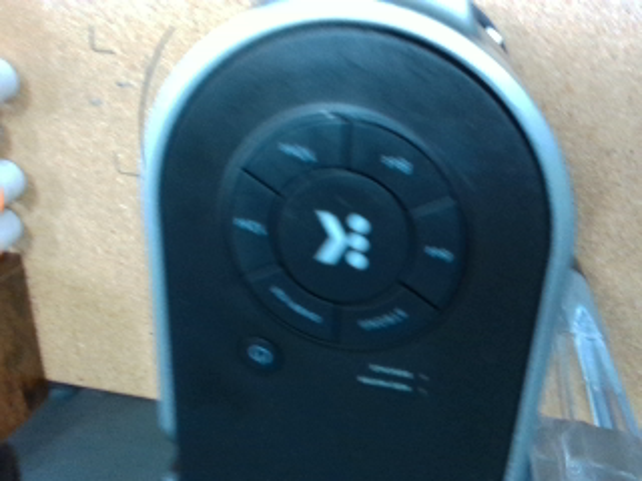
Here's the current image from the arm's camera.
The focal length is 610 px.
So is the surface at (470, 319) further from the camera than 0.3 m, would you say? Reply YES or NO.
NO
